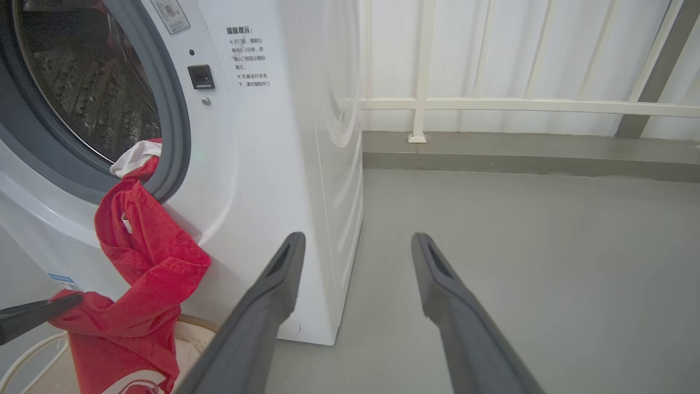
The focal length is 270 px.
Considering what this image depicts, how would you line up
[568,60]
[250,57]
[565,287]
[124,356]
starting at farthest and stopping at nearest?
[568,60] > [565,287] > [124,356] > [250,57]

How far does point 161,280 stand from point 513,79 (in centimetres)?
123.9

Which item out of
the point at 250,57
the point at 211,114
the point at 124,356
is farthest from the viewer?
the point at 124,356

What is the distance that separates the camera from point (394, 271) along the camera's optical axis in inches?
25.08

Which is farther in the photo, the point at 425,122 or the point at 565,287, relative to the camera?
the point at 425,122

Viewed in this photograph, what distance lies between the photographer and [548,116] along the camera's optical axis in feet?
3.583

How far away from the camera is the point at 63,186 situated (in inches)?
14.56

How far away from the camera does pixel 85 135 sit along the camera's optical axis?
1.470 ft

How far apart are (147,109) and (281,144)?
59.9 cm

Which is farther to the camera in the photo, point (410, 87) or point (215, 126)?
point (410, 87)

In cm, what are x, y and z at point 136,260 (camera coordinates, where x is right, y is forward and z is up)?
(-27.5, 33.8, -5.7)

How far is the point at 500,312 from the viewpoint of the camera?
532 millimetres

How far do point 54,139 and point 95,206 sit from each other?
4.86 inches

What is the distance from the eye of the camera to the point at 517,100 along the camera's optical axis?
976 millimetres

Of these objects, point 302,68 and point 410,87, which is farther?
point 410,87

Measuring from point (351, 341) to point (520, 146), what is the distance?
38.83 inches

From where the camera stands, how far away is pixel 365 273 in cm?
63.4

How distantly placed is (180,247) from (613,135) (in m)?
1.587

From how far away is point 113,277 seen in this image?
45.0 cm

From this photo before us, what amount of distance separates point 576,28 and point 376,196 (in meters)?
0.900

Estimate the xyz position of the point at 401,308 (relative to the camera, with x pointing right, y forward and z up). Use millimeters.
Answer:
(105, 551, -191)

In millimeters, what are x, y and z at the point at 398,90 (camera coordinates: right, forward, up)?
(198, 1089, 511)

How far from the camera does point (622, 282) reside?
1.879 feet
